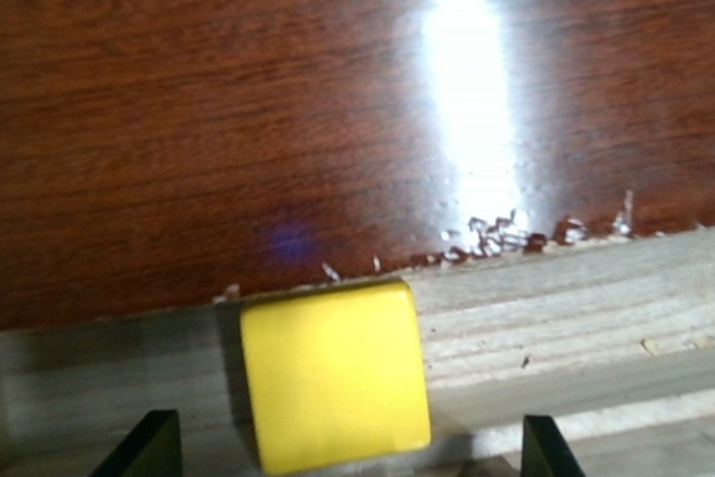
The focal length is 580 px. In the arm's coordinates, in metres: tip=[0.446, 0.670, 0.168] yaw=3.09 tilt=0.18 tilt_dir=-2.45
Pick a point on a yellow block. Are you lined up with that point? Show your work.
Yellow block: at (333, 357)
Where the gripper would land: (356, 427)
Gap right in the picture ≈ -0.006 m
Gap up in the picture ≈ 0.021 m
Picture right, in the arm's axes = (cos(yaw), sin(yaw)) = (cos(3.09), sin(3.09)) = (-0.999, 0.052)
Picture up, in the arm's axes = (-sin(yaw), cos(yaw)) = (-0.052, -0.999)
Move = gap right * picture right + gap up * picture up = -0.006 * (-0.999, 0.052) + 0.021 * (-0.052, -0.999) = (0.005, -0.021) m
New position = tip + move = (0.446, 0.670) + (0.005, -0.021) = (0.451, 0.649) m
Length of the move = sqrt(0.005^2 + (-0.021)^2) = 0.022 m
Lined up (within 0.02 m)? 0.022 >= 0.02, so no
